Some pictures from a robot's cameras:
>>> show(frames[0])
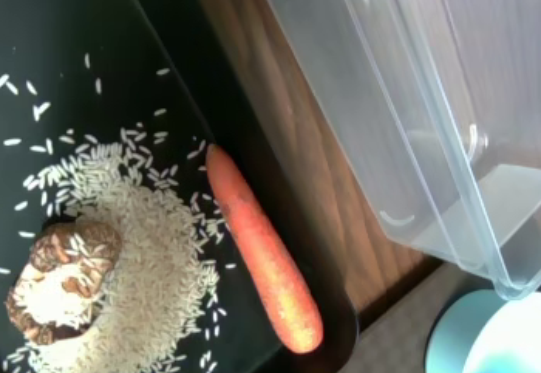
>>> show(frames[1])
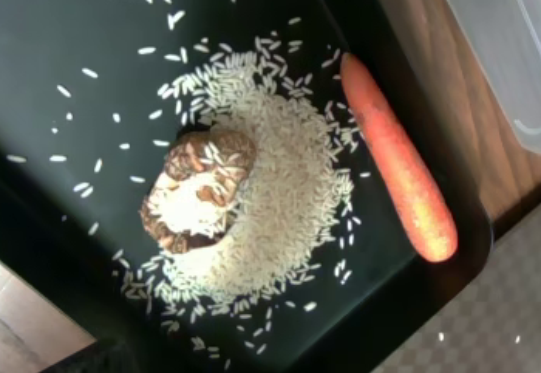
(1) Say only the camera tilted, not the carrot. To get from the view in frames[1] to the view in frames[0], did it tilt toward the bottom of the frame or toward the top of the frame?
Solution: toward the top of the frame
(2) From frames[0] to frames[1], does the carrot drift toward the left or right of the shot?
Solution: right
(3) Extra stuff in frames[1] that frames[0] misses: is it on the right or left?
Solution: left
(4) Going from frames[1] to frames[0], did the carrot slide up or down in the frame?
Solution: down
